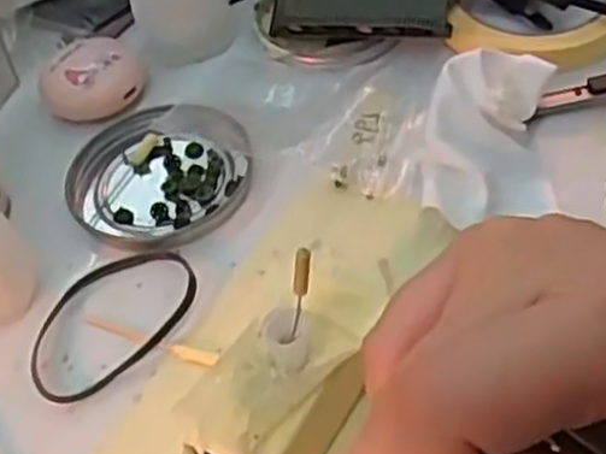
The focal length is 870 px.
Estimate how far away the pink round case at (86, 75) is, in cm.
41.7
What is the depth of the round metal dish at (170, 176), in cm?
37.9
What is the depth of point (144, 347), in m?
0.33
